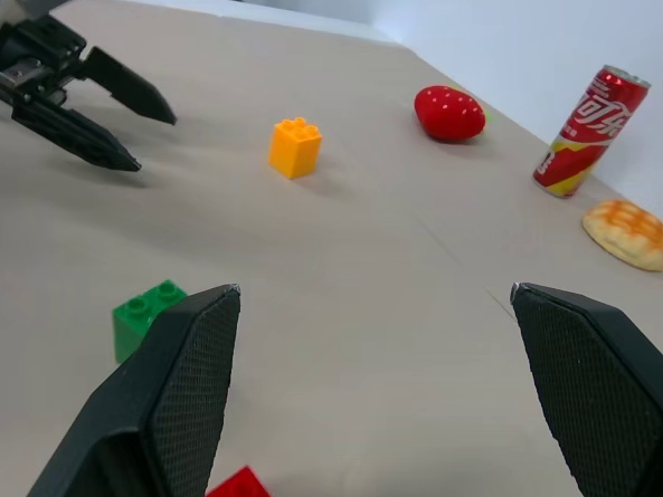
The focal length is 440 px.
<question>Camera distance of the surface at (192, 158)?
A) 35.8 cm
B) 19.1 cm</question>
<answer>A) 35.8 cm</answer>
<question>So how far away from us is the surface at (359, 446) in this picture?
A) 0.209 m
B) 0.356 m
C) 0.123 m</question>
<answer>A) 0.209 m</answer>
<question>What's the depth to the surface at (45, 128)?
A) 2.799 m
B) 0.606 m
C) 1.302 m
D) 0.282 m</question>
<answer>D) 0.282 m</answer>
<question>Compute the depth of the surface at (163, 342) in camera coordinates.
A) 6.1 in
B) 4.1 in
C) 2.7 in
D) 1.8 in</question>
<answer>C) 2.7 in</answer>
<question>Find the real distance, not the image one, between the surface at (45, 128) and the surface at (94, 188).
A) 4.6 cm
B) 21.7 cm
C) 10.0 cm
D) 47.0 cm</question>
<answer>A) 4.6 cm</answer>
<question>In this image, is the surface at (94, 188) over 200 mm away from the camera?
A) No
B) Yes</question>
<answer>B) Yes</answer>
